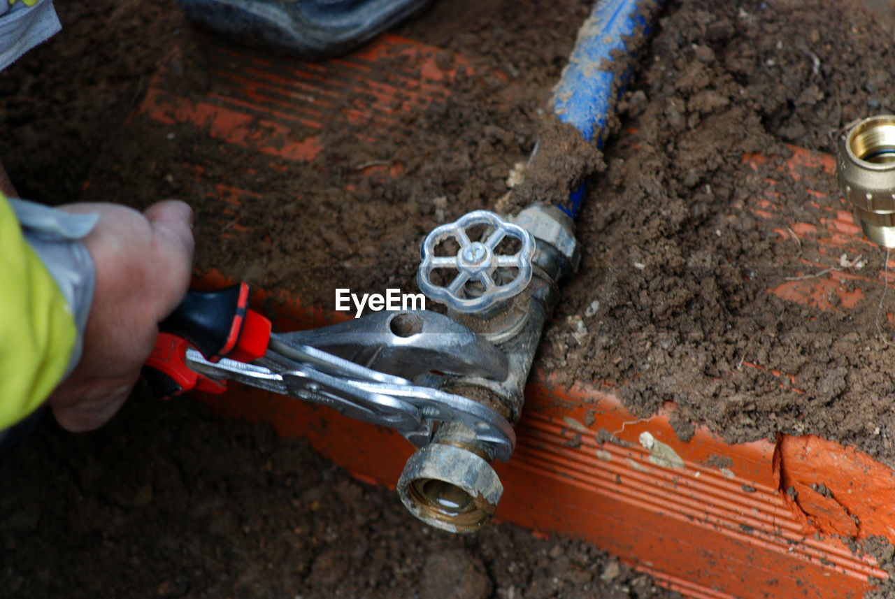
(1) What's the actual width across the hexagonal nut seen at (449,488)?
Solution: 49 mm
(2) Would a 79 mm slot accommodate the silver valve handwheel seen at (476,263) widthwise? (yes/no)
Solution: yes
(3) I'd like the distance from the camera to the hexagonal nut seen at (449,488).
Solution: 577 mm
